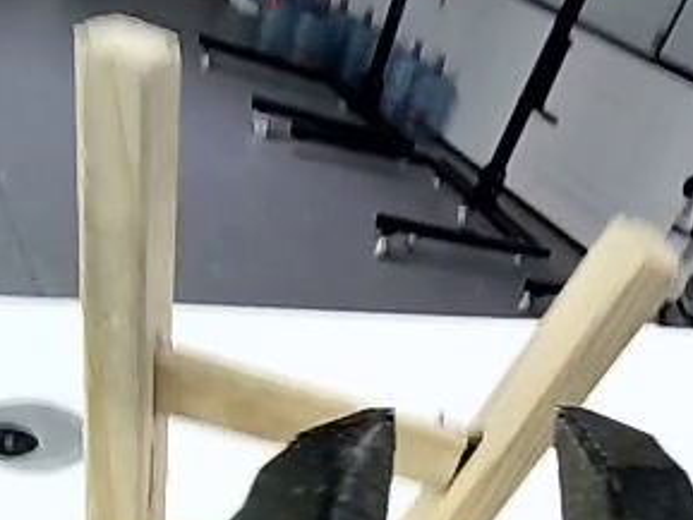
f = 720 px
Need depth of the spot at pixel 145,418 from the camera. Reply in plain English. Close to 23.5 centimeters.
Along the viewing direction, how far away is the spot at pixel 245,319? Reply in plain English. Somewhere near 56.0 centimeters.
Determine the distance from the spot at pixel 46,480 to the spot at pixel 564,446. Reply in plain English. I'd say 35.0 centimeters.
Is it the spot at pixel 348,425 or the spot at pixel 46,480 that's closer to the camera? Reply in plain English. The spot at pixel 348,425 is nearer the lens.
